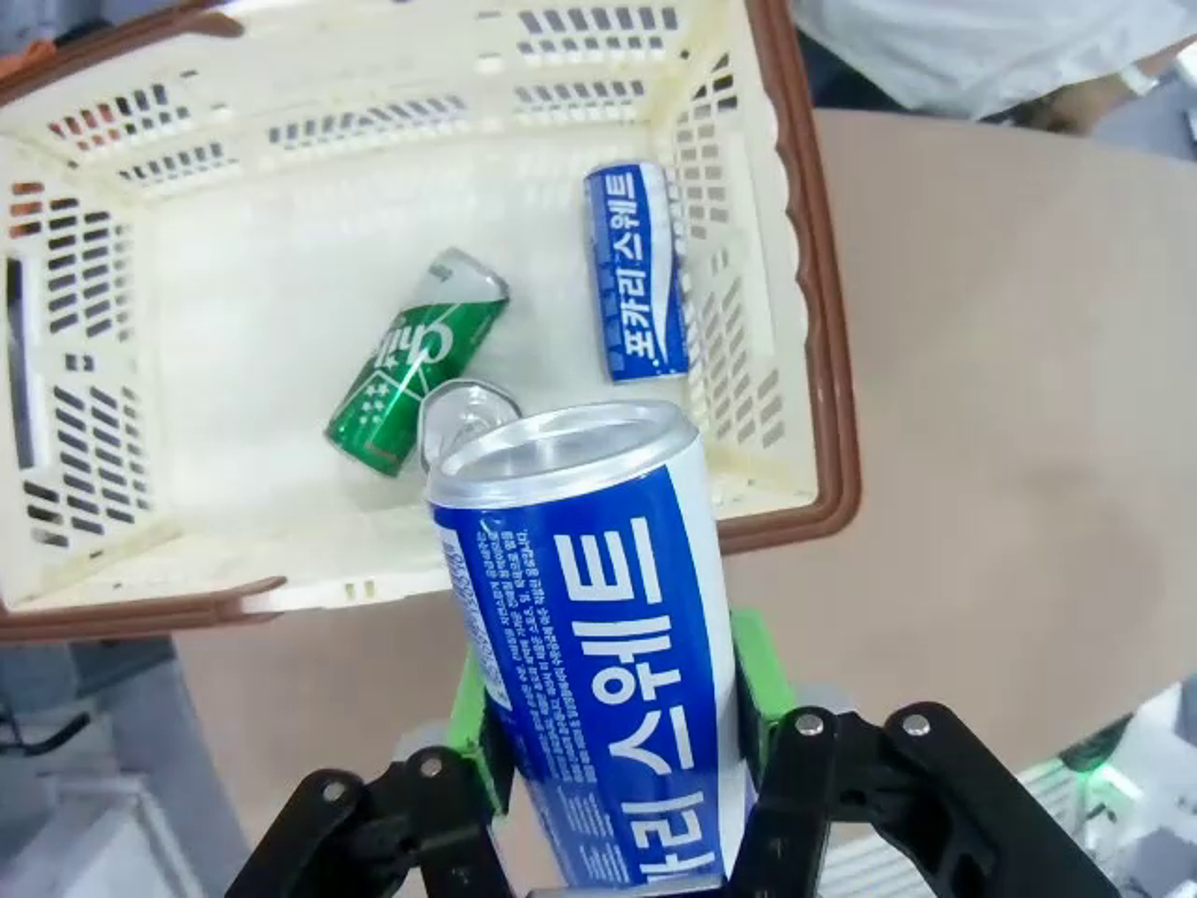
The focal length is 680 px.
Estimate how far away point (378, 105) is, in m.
0.331
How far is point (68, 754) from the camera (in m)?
1.247
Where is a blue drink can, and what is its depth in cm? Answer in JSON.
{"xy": [590, 637], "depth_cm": 11.4}
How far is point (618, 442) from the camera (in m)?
0.116
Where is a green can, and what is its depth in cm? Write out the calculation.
Location: (412, 362)
Edges: (356, 458), (481, 263)
Size in the image = sqrt((481 - 356)**2 + (458 - 263)**2) = 232 px
Physical size ~ 13.1 cm
Depth = focal length * physical size / size in the image = 680 * 13.1 / 232 = 38.4 cm
